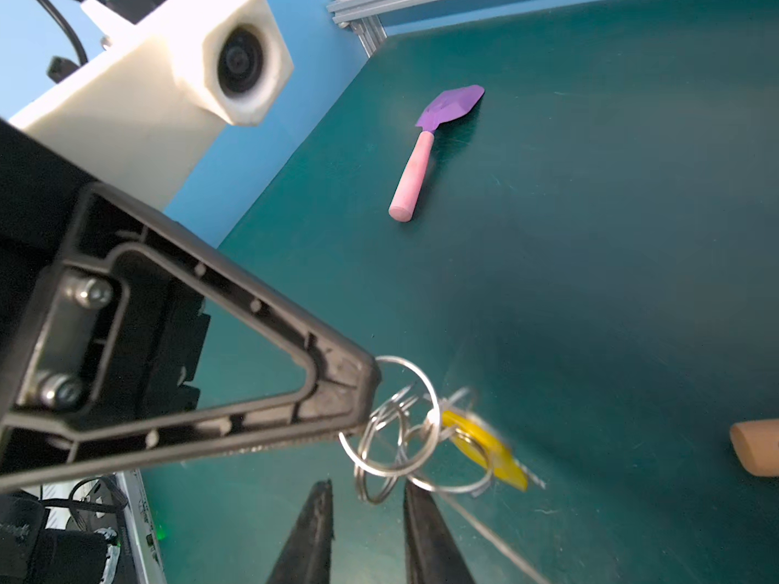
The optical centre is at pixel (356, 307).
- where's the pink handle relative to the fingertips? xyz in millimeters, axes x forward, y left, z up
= [290, -40, 128]
